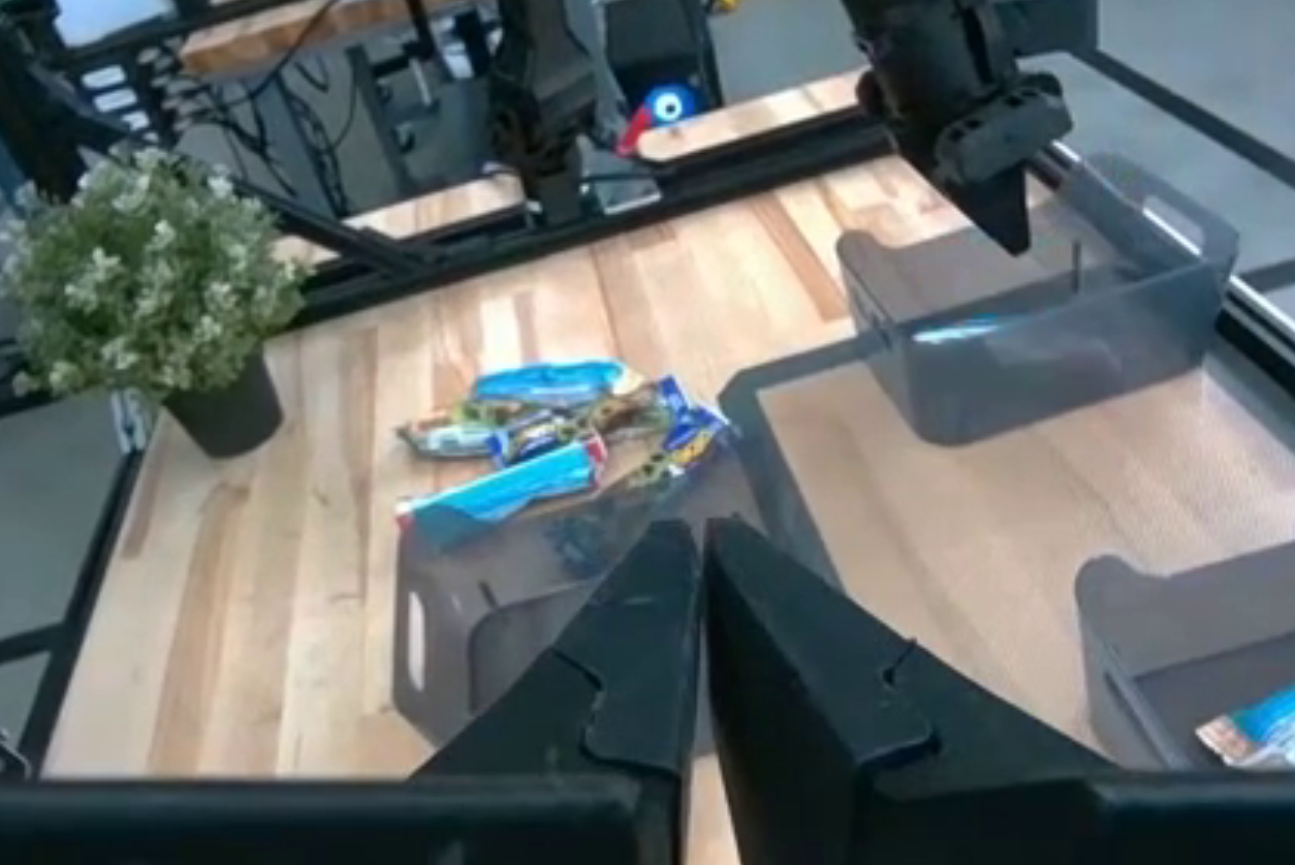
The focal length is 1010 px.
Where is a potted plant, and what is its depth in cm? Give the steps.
Position in the image: (153, 292)
Edges: (20, 236), (268, 333)
Apparent size = √((268 - 20)² + (333 - 236)²) = 266 px
Actual size ≈ 16.2 cm
Depth = focal length · actual size / apparent size = 1010 · 16.2 / 266 = 61.5 cm
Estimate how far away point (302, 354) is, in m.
0.831
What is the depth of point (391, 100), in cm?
291.2
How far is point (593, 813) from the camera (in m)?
0.035
